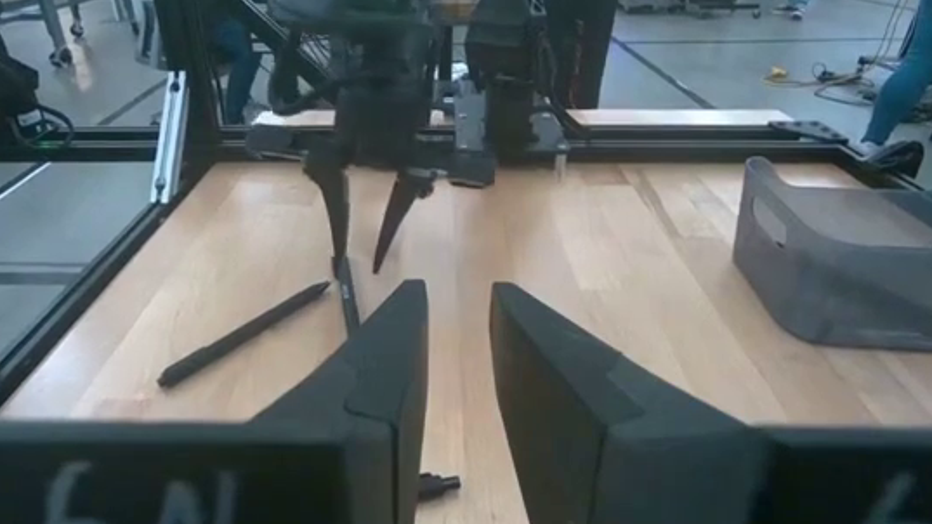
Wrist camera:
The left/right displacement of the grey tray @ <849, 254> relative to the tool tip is 26 cm to the right.
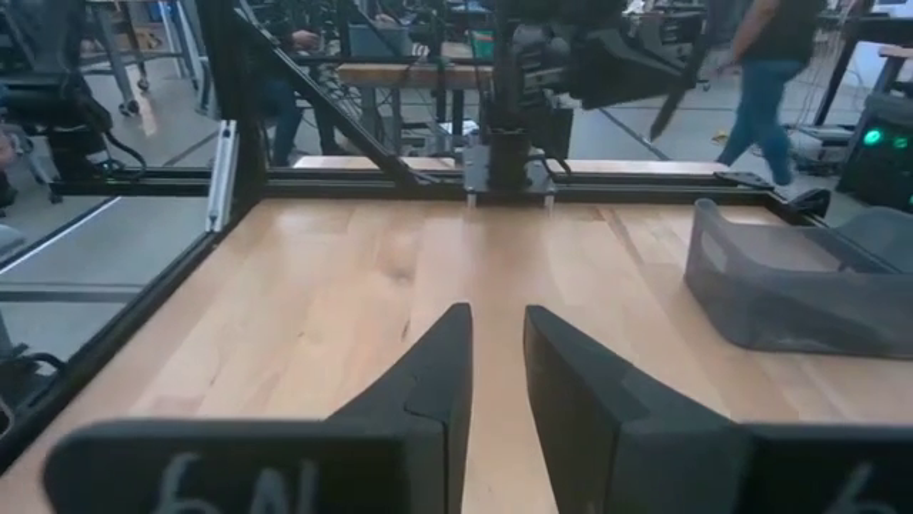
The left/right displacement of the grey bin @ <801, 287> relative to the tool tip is 25 cm to the right.
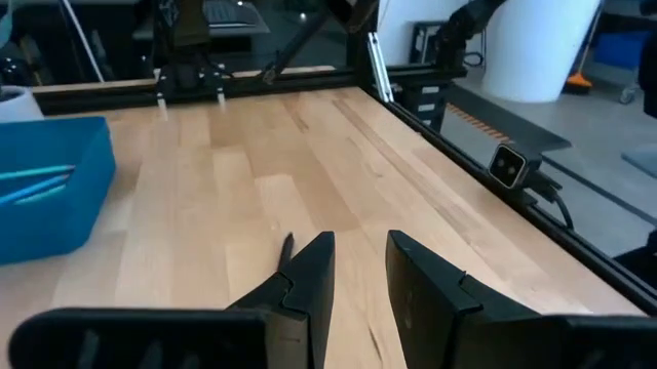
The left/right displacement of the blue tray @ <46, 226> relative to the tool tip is 26 cm to the left.
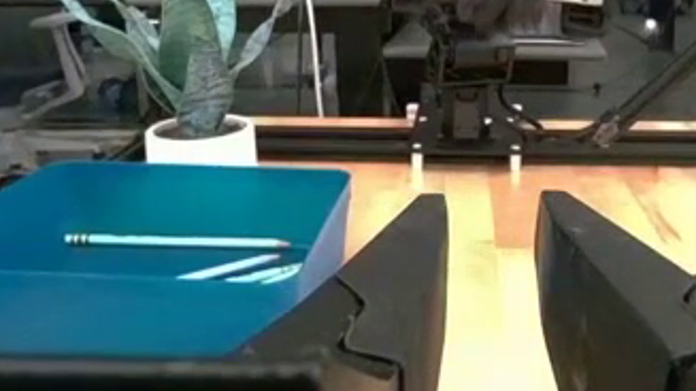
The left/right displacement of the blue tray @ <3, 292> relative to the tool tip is 26 cm to the left.
